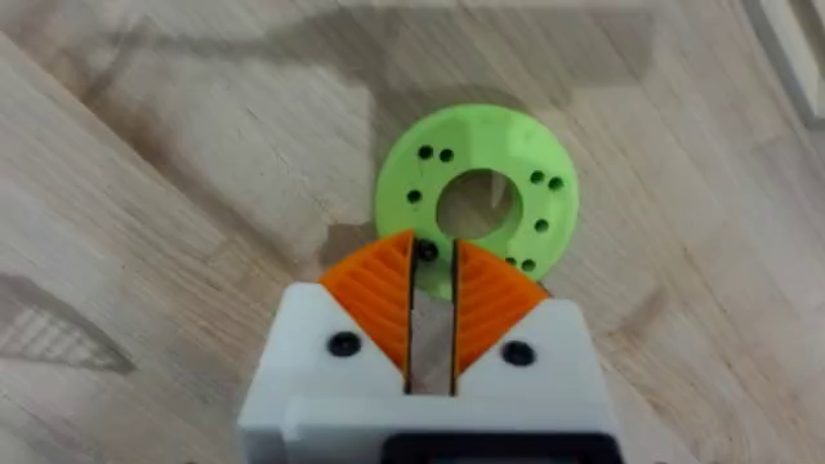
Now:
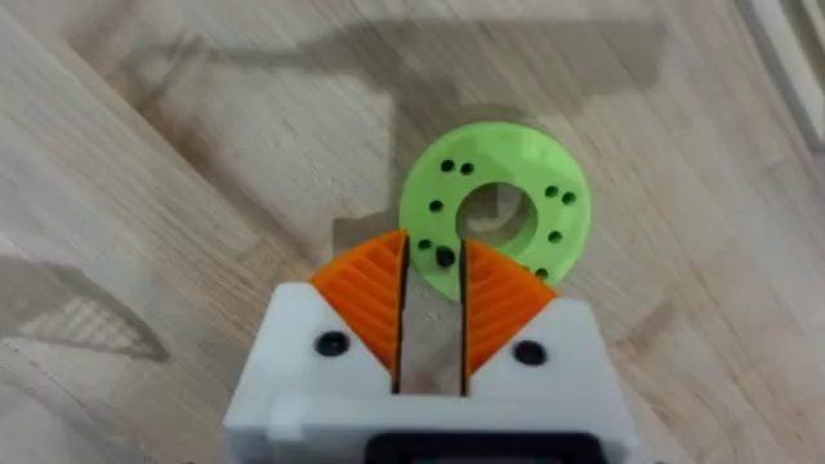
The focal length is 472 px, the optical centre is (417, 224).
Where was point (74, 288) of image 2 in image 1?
[24, 298]
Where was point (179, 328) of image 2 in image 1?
[144, 336]
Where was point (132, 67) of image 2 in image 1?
[74, 53]
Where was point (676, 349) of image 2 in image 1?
[669, 338]
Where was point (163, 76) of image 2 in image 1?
[108, 63]
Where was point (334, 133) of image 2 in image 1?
[302, 121]
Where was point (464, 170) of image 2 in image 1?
[443, 157]
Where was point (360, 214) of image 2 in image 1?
[334, 208]
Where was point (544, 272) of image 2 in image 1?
[531, 263]
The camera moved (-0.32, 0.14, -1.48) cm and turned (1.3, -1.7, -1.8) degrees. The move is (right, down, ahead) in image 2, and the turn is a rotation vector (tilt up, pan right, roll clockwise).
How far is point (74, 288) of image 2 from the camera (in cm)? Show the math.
Same point in image 1: (24, 298)
Lens distortion: small
With the camera's turn undone = (24, 298) rotated by (-1.3, 1.7, 1.8) degrees = (44, 295)
Shift in x = 44 − 74 = -30 px
Pixels from centre = 44 − 417 = -373 px
Depth = (focal length × move right − pixels from centre × move ahead) / shift = (472 × (-0.32) − (-373) × (-1.48)) / (-30) = (-151.04 − 552.04) / (-30) = -703.08 / (-30) = 23.4 cm
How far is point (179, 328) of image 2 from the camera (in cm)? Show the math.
Same point in image 1: (144, 336)
Lens distortion: small
With the camera's turn undone = (144, 336) rotated by (-1.3, 1.7, 1.8) degrees = (157, 337)
Shift in x = 157 − 179 = -22 px
Pixels from centre = 157 − 417 = -260 px
Depth = (focal length × move right − pixels from centre × move ahead) / shift = (472 × (-0.32) − (-260) × (-1.48)) / (-22) = (-151.04 − 384.8) / (-22) = -535.84 / (-22) = 24.4 cm
